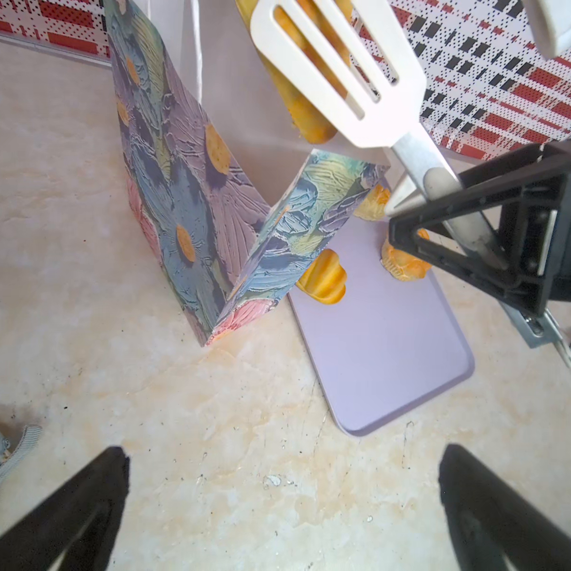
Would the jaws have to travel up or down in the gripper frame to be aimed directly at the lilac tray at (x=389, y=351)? Down.
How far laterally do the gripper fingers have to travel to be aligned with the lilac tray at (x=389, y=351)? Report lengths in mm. Right: 160 mm.
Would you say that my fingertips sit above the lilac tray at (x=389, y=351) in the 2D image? No.
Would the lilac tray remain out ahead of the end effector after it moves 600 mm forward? No.
